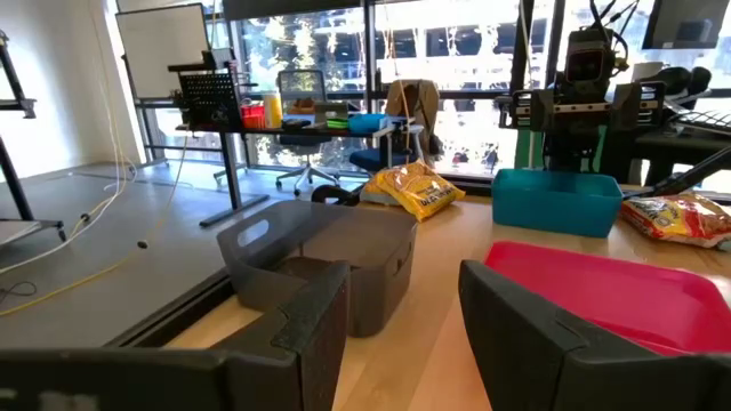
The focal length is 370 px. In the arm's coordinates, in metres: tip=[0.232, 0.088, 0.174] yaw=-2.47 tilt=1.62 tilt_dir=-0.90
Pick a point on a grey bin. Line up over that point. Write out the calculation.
Grey bin: at (300, 235)
Spot straight below the gripper: below the image
Error right in the image ≈ -0.109 m
Error up in the image ≈ 0.391 m
Image right, in the arm's axes = (cos(yaw), sin(yaw)) = (cos(-2.47), sin(-2.47)) = (-0.783, -0.622)
Image up, in the arm's axes = (-sin(yaw), cos(yaw)) = (0.622, -0.783)
Move = error right * image right + error up * image up = -0.109 * (-0.783, -0.622) + 0.391 * (0.622, -0.783) = (0.329, -0.238) m
Goal = tip + move = (0.232, 0.088) + (0.329, -0.238) = (0.561, -0.150) m
Length of the move = sqrt(0.329^2 + (-0.238)^2) = 0.406 m
Lined up before moving (within 0.02 m)? 0.406 >= 0.02, so no
